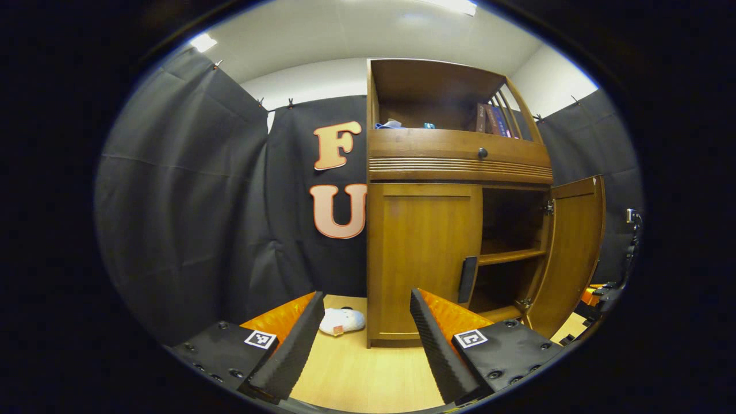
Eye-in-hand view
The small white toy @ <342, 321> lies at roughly 22 in from the camera.
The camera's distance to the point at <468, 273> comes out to 15 in.
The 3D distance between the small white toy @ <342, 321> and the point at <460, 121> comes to 46 in.
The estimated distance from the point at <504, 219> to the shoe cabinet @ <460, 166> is 19 in.
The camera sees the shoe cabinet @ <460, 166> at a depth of 16 in.
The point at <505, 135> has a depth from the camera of 21 in.
